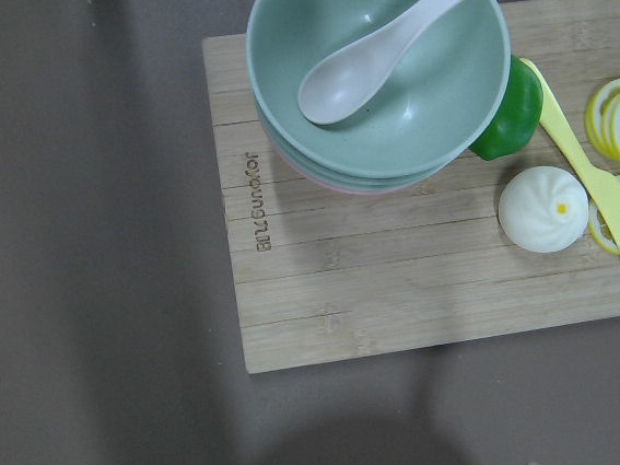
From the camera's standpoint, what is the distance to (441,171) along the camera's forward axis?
1.200 ft

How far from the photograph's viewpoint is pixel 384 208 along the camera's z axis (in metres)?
0.363

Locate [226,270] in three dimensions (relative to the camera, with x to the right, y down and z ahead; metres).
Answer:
(-0.060, 0.027, 0.364)

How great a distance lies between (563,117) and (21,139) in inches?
15.42

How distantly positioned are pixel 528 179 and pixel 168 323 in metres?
0.271

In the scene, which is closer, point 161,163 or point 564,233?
point 564,233

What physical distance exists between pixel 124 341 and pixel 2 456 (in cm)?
11.6

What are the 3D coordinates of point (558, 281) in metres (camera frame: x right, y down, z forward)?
(0.182, 0.036, 0.368)

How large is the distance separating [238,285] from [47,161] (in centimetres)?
16.3

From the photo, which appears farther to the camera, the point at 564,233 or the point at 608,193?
the point at 608,193

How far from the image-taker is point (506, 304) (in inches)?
14.41

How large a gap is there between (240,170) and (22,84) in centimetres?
16.9

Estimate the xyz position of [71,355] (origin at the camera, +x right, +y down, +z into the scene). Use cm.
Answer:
(-16.9, 8.7, 36.0)

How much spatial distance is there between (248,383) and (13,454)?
0.562ft

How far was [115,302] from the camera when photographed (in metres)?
0.362

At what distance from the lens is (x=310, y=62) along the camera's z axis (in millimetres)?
308

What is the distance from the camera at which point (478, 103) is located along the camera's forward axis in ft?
0.884

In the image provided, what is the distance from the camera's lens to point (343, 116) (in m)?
0.297

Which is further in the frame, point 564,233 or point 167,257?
point 167,257

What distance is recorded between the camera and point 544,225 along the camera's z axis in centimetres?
33.5

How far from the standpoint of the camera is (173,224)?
1.194 feet
